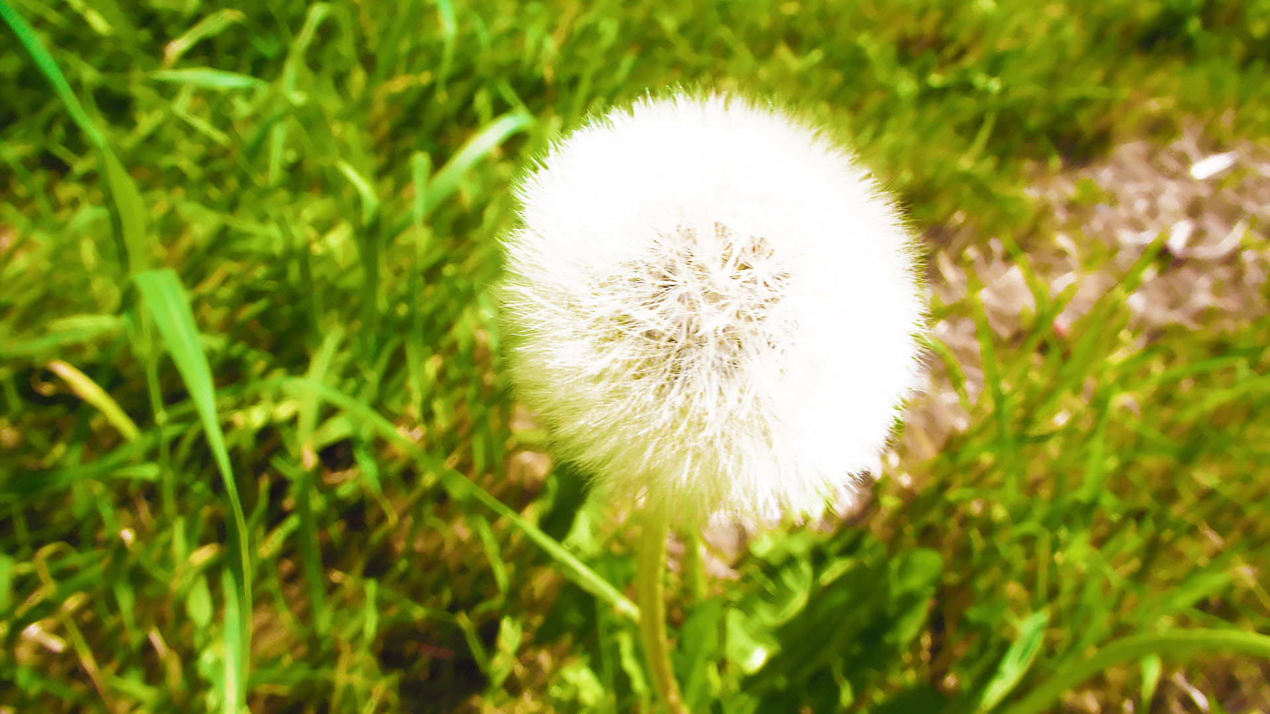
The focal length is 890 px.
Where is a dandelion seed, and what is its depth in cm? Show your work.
Location: (713, 309)
Edge pixels: (579, 129), (846, 488)
Size in pixels = √((846 − 579)² + (488 − 129)²) = 447 px
Physical size ≈ 5.1 cm
Depth = focal length × physical size / size in pixels = 890 × 5.1 / 447 = 10.2 cm
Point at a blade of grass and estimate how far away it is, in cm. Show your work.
Location: (473, 492)
Edge pixels: (297, 377), (637, 611)
Size in pixels = √((637 − 297)² + (611 − 377)²) = 413 px
Physical size ≈ 5.7 cm
Depth = focal length × physical size / size in pixels = 890 × 5.7 / 413 = 12.3 cm
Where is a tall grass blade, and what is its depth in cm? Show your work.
Location: (473, 155)
Edge pixels: (424, 201), (524, 112)
Size in pixels = √((524 − 424)² + (201 − 112)²) = 134 px
Physical size ≈ 2.1 cm
Depth = focal length × physical size / size in pixels = 890 × 2.1 / 134 = 13.9 cm
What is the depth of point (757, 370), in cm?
9.8
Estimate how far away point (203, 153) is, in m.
0.174
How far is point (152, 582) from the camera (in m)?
0.143
